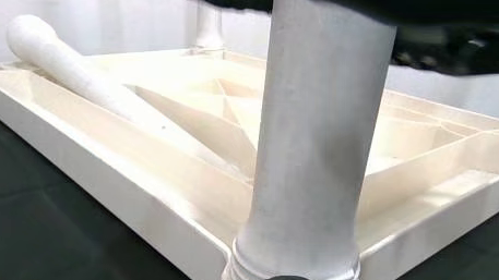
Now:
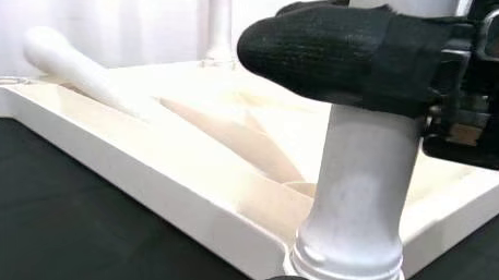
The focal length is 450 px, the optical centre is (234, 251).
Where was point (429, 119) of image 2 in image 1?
moved
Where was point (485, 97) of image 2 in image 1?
moved
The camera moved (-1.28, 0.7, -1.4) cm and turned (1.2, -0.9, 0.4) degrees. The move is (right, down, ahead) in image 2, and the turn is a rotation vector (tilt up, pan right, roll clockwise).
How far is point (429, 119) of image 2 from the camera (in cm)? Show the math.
Match in image 1: it moved, so can't triangulate
Depth ≈ 14.9 cm
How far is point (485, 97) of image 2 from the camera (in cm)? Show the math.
Match in image 1: it moved, so can't triangulate
Depth ≈ 13.3 cm
